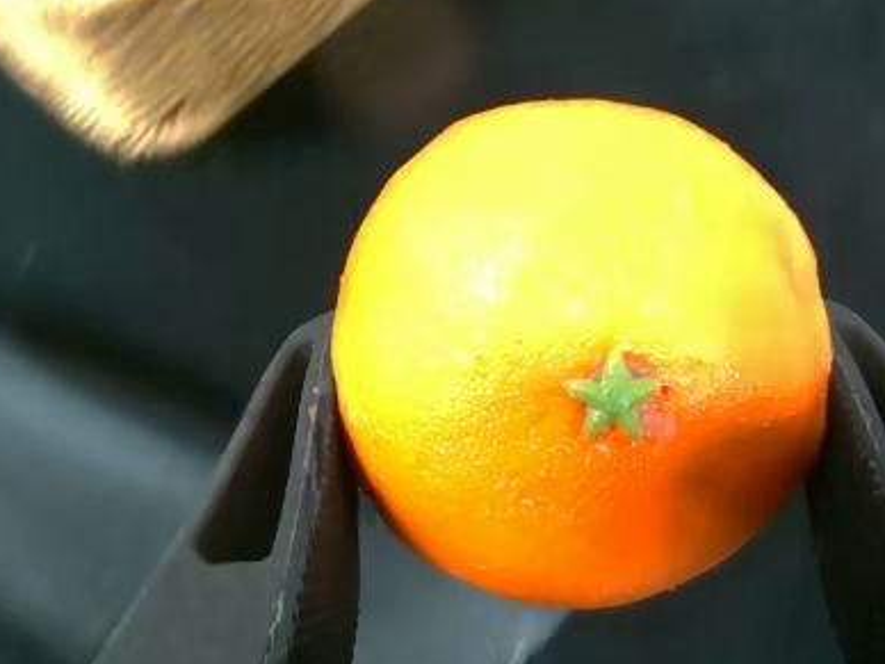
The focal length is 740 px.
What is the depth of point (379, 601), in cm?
20.6
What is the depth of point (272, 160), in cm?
23.4
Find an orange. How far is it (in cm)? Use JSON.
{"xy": [578, 354], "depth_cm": 8.0}
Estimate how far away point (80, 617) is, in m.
0.171
